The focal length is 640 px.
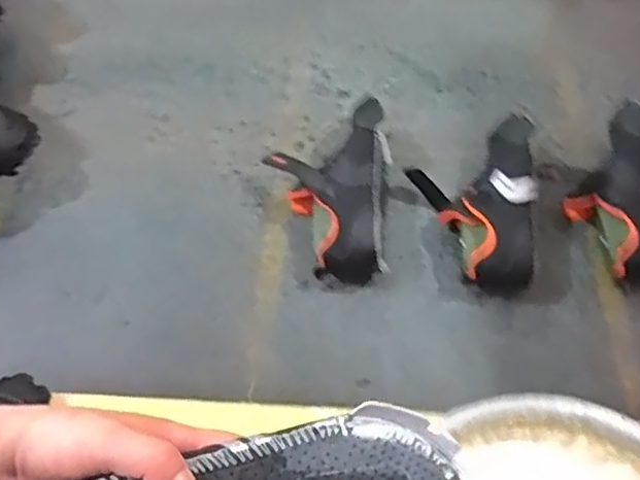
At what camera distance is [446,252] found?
0.777m

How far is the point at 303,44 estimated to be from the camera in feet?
3.137

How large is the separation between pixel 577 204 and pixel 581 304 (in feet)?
0.429

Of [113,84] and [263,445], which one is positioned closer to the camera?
[263,445]

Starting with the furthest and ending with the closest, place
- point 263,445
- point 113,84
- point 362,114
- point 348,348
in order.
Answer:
point 113,84 > point 362,114 > point 348,348 > point 263,445

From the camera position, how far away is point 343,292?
0.748 meters

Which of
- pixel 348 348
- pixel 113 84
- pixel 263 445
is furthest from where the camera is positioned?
pixel 113 84

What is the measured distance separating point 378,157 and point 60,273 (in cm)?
39.7

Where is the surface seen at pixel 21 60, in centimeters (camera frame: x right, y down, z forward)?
(-43.7, -26.3, 95.2)

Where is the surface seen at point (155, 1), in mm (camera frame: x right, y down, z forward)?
(-258, -374, 1013)

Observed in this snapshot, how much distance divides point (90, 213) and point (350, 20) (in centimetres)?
48.1

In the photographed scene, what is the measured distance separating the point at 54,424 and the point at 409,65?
0.734 meters

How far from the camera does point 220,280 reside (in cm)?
76.5

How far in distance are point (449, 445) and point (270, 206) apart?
488mm

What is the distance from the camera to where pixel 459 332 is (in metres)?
0.730

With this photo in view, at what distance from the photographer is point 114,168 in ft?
2.790

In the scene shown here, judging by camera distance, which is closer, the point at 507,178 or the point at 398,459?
the point at 398,459

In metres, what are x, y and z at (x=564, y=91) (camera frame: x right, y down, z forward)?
(0.353, -0.215, 0.920)

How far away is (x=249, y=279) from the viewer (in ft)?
2.511

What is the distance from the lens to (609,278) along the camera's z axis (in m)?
0.773

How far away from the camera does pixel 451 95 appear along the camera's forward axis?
91.2 cm

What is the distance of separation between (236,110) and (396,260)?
0.315 m

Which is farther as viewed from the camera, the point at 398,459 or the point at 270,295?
the point at 270,295
